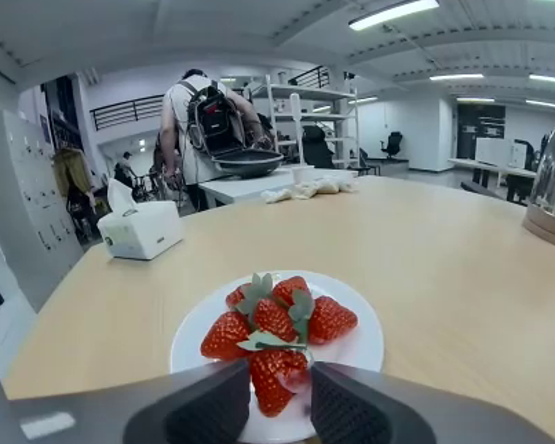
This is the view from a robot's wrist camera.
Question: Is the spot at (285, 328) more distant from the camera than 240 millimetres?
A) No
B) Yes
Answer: A

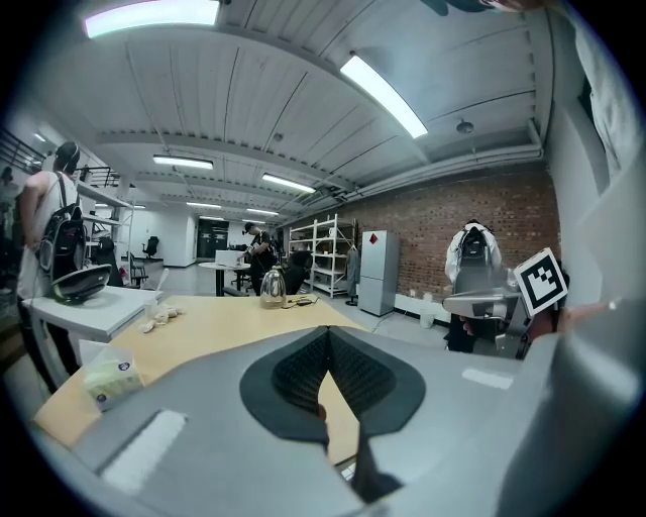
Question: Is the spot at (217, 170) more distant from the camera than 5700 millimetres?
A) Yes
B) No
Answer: B

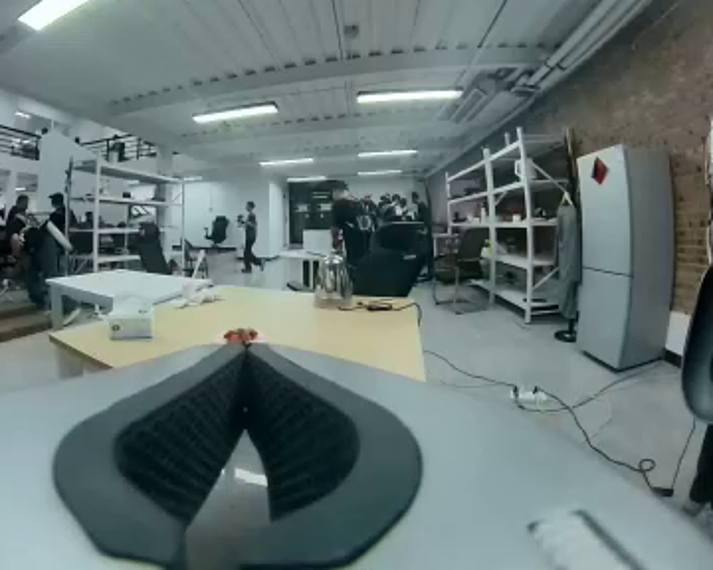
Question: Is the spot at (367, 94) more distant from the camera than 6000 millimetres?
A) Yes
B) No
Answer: B

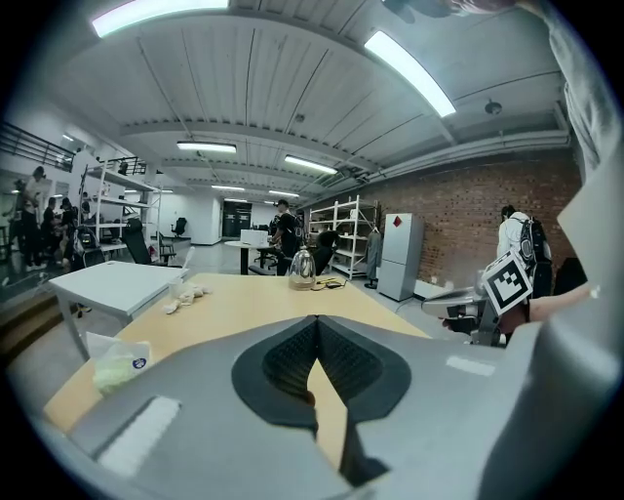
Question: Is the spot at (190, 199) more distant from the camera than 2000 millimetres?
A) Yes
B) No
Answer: A

